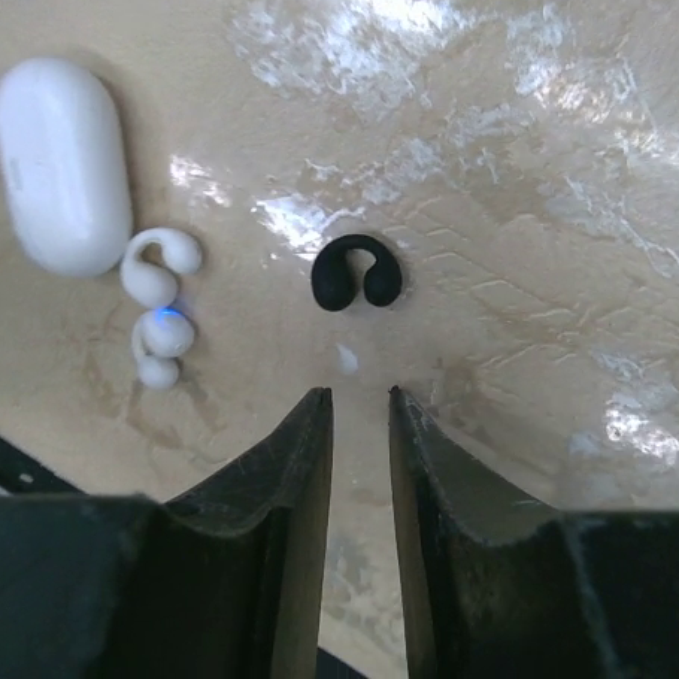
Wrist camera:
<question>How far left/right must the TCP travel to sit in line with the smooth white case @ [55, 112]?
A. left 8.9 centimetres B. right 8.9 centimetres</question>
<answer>A. left 8.9 centimetres</answer>
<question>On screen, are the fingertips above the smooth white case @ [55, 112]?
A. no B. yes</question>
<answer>A. no</answer>
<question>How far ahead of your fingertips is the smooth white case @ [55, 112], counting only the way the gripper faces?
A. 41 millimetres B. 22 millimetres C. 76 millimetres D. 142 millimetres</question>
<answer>C. 76 millimetres</answer>
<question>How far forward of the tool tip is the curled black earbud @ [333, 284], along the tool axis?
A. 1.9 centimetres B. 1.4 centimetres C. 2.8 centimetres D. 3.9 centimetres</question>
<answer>D. 3.9 centimetres</answer>
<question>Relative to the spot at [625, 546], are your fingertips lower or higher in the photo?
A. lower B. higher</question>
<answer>B. higher</answer>
